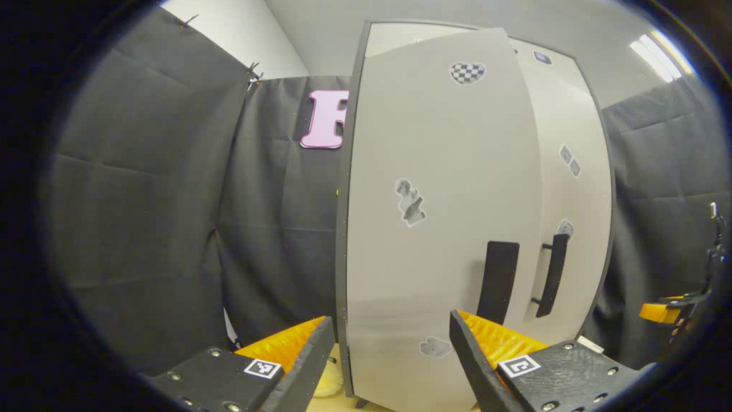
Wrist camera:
(1) Using depth, how far is the point at x=316, y=74 from the point at x=319, y=189?
Solution: 230.4 centimetres
(2) Which has the larger depth value, the point at x=388, y=227 or the point at x=280, y=94?
Solution: The point at x=280, y=94
(3) Check whether the point at x=316, y=74 lies at a greater depth than the point at x=319, y=189. Write 1 for yes and 0 for no.
Solution: 1
(4) In this image, which is closer: the point at x=264, y=356 or the point at x=322, y=299?
Solution: The point at x=264, y=356
(5) What is the depth value of the point at x=211, y=244?
Solution: 79.3 centimetres
